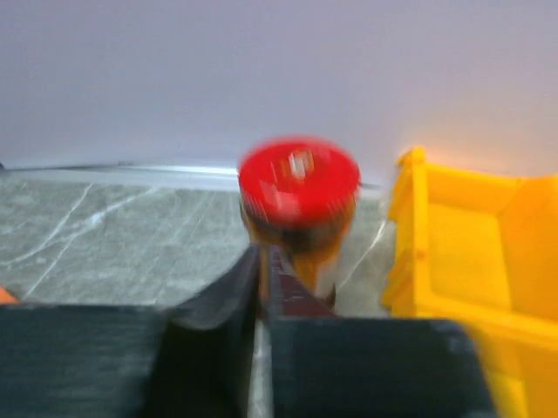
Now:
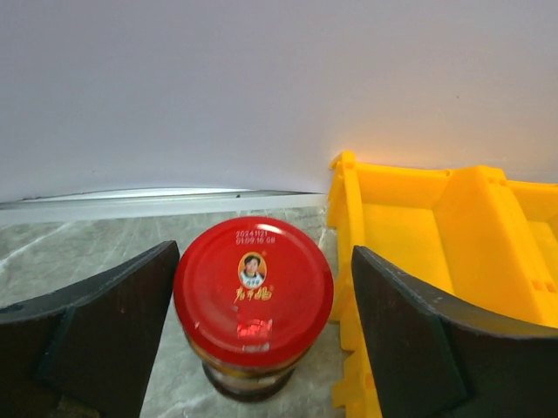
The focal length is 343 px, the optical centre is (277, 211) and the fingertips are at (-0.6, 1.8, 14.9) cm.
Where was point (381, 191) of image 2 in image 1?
[445, 192]
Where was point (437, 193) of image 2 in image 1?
[504, 200]
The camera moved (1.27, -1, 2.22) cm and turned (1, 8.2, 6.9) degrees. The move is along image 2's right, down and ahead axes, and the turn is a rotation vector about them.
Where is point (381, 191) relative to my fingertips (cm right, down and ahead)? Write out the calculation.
Match in image 1: (445, 192)
Lens distortion: small
With the camera's turn undone = (445, 192) rotated by (-1, -8.2, -6.9) degrees = (385, 183)
Parallax in y = 183 − 191 = -8 px, too small to triangulate
Depth by eye ≈ 32.3 cm
Right of the camera = (x − centre x) × depth / focal length = (381 − 277) × 32.3 / 343 = 9.8 cm
Down from the camera = (y − centre y) × depth / focal length = (191 − 211) × 32.3 / 343 = -1.9 cm
From the fingertips = (right, down, depth) − fingertips = (9.8, -1.9, 32.3) − (-0.6, 1.8, 14.9) = (10.4, -3.7, 17.4) cm
Between the fingers? no
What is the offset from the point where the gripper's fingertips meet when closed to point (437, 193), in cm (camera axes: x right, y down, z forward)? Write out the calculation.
Match in image 1: (504, 200)
Lens distortion: small
With the camera's turn undone = (504, 200) rotated by (-1, -8.2, -6.9) degrees = (437, 184)
Parallax in y = 184 − 193 = -9 px, too small to triangulate
Depth by eye ≈ 32.2 cm
Right of the camera = (x − centre x) × depth / focal length = (437 − 277) × 32.2 / 343 = 15.0 cm
Down from the camera = (y − centre y) × depth / focal length = (193 − 211) × 32.2 / 343 = -1.7 cm
From the fingertips = (right, down, depth) − fingertips = (15.0, -1.7, 32.2) − (-0.6, 1.8, 14.9) = (15.6, -3.5, 17.3) cm
Between the fingers? no
